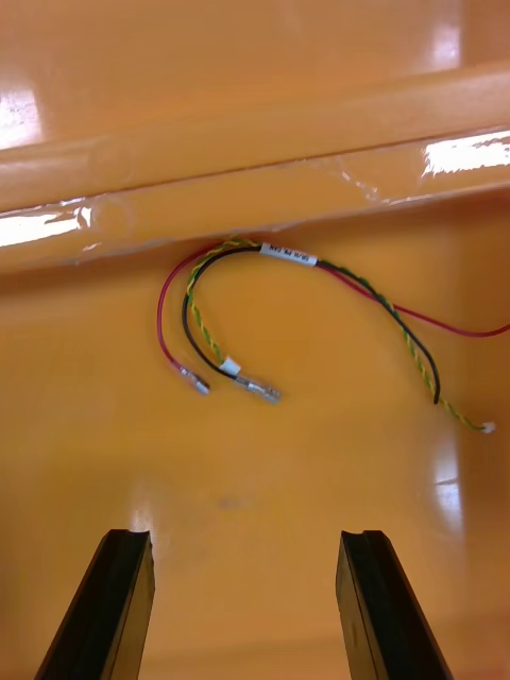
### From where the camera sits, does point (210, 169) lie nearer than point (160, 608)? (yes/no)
Yes

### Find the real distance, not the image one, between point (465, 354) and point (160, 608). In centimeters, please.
Roughly 20.9 centimetres

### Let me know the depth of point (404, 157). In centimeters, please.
Roughly 10.9 centimetres

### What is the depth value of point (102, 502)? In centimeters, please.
Roughly 21.1 centimetres

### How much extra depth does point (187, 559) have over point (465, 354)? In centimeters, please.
Roughly 2.9 centimetres

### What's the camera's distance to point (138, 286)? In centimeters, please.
Roughly 18.2 centimetres

